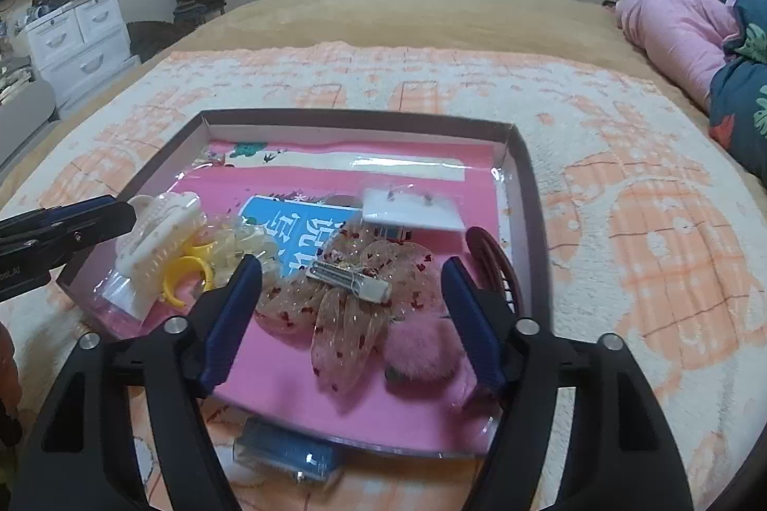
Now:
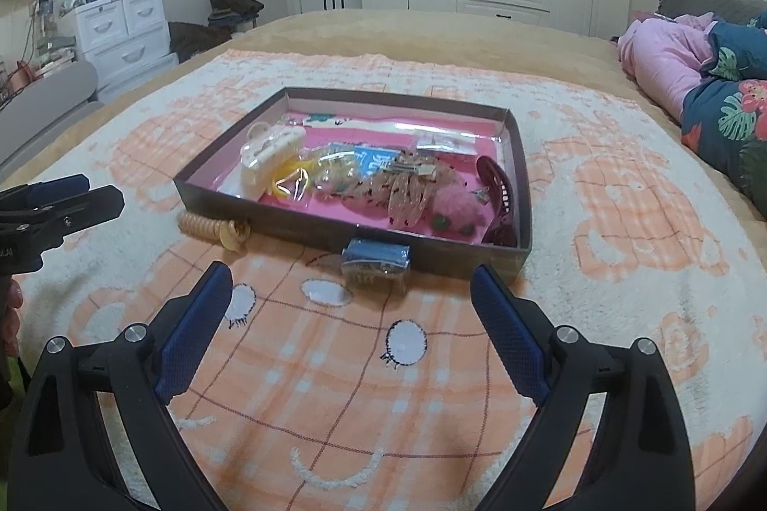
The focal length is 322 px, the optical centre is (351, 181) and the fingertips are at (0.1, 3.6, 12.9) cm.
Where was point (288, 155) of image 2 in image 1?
[181, 239]
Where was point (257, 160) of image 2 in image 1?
[131, 262]
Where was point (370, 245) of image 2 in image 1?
[276, 434]
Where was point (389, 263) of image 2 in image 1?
[302, 471]
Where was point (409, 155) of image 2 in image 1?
[351, 241]
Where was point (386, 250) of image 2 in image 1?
[297, 449]
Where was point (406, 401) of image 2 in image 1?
out of view
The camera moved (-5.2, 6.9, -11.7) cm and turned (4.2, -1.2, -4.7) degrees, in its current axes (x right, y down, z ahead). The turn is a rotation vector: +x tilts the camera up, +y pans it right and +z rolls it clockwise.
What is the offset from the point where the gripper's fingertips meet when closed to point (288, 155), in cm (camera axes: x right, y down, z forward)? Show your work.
Same point in image 1: (181, 239)
Lens distortion: too large to triangulate
Estimated depth ≈ 30.2 cm
Right of the camera = (x - centre x) * depth / focal length = (288 - 351) * 30.2 / 322 = -5.9 cm
Down from the camera = (y - centre y) * depth / focal length = (155 - 181) * 30.2 / 322 = -2.4 cm
Offset = (right, down, depth) - fingertips = (-5.9, -2.4, 30.2) - (0.1, 3.6, 12.9) = (-6.0, -6.0, 17.3) cm
Between the fingers? no
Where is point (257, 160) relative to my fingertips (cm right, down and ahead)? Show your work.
Same point in image 1: (131, 262)
Lens distortion: too large to triangulate
Estimated depth ≈ 27.4 cm
Right of the camera ≈ -8.3 cm
Down from the camera ≈ -1.8 cm
Offset = (right, down, depth) - fingertips = (-8.3, -1.8, 27.4) - (0.1, 3.6, 12.9) = (-8.4, -5.4, 14.5) cm
Between the fingers? no
